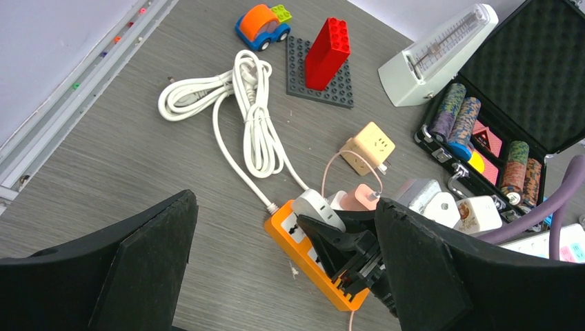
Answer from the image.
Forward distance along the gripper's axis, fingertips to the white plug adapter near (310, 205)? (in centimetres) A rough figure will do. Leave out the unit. 10
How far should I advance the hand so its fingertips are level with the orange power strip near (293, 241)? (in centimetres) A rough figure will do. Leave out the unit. 9
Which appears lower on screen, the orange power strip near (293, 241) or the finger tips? the orange power strip near (293, 241)
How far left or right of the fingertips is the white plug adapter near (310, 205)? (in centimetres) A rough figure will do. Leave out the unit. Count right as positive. 2
